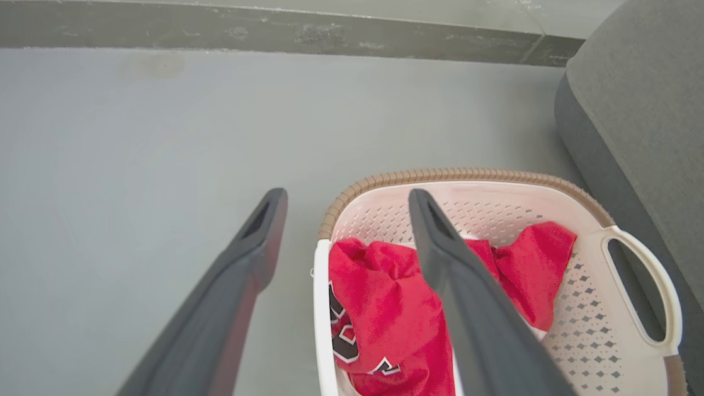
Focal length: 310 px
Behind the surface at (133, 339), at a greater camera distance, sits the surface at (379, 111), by 20 cm.
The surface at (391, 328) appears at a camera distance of 26 cm.
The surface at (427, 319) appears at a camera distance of 28 cm.
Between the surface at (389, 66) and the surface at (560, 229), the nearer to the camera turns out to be the surface at (560, 229).
